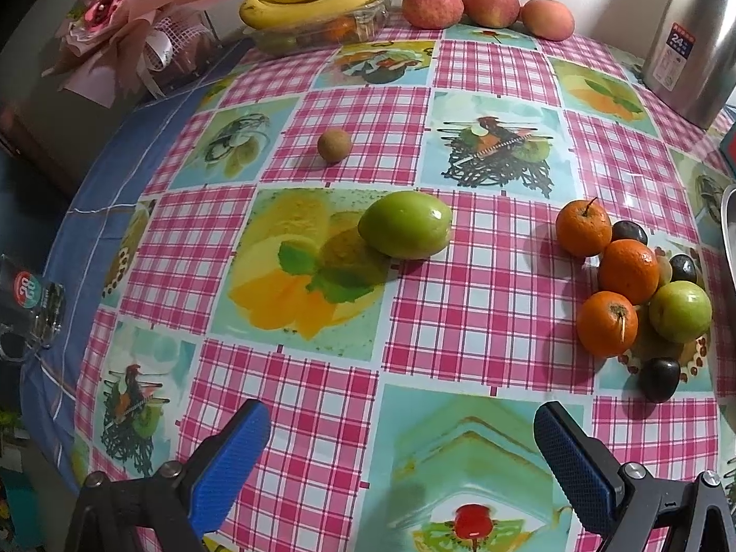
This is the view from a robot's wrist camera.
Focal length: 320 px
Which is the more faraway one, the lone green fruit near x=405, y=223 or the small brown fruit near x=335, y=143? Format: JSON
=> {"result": "small brown fruit"}
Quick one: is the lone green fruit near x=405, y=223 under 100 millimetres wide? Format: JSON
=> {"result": true}
